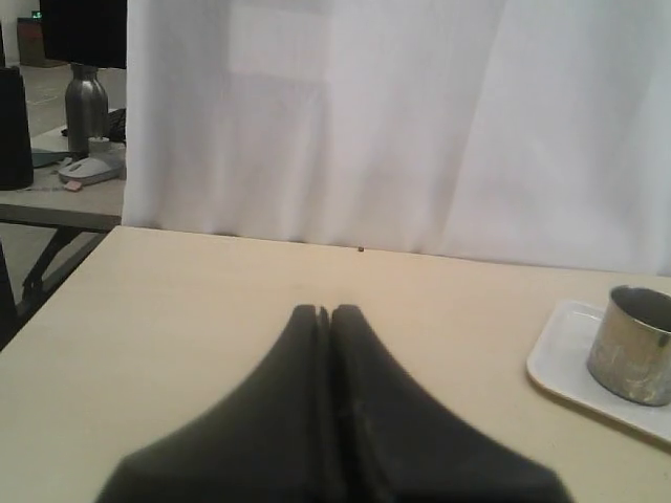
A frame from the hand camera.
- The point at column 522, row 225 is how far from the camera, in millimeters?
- 682 millimeters
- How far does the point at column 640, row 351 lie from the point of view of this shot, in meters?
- 0.446 meters
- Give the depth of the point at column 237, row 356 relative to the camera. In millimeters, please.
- 452 millimeters
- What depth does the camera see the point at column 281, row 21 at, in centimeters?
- 56.8 centimeters
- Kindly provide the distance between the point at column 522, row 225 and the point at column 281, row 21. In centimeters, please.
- 39.5 centimeters
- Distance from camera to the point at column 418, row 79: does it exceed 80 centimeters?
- No
